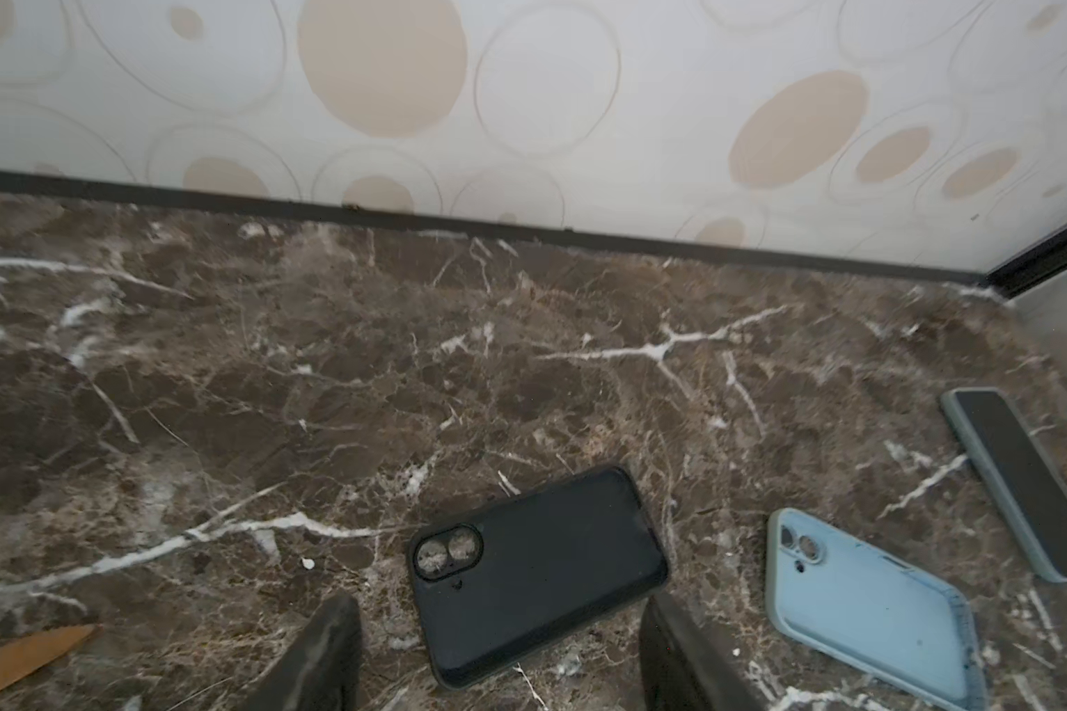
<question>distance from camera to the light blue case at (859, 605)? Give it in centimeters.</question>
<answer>Looks like 30.5 cm.</answer>
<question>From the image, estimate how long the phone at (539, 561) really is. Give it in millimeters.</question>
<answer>Probably 148 mm.</answer>
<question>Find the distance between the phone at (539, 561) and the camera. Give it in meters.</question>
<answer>It's 0.268 m away.</answer>
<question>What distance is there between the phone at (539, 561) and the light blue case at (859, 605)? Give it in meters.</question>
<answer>Best guess: 0.221 m.</answer>
